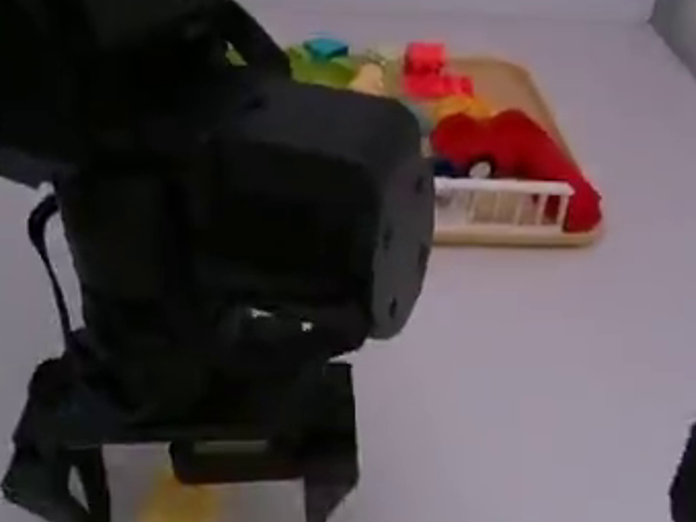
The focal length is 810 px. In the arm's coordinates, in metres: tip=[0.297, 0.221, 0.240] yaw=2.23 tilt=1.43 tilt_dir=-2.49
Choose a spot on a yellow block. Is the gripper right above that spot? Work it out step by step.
Yellow block: pixel (181, 514)
Going straight down, the gripper lands: below the image
Offset right in the image ~ -0.040 m
Offset up in the image ~ 0.170 m
Image right, in the arm's axes = (cos(yaw), sin(yaw)) = (cos(2.23), sin(2.23)) = (-0.612, 0.790)
Image up, in the arm's axes = (-sin(yaw), cos(yaw)) = (-0.790, -0.612)
Move = offset right * image right + offset up * image up = -0.040 * (-0.612, 0.790) + 0.170 * (-0.790, -0.612) = (-0.110, -0.136) m
Goal = tip + move = (0.297, 0.221) + (-0.110, -0.136) = (0.187, 0.085) m
Distance to move = sqrt((-0.110)**2 + (-0.136)**2) = 0.175 m
Lined up (within 0.02 m)? 0.175 >= 0.02, so no
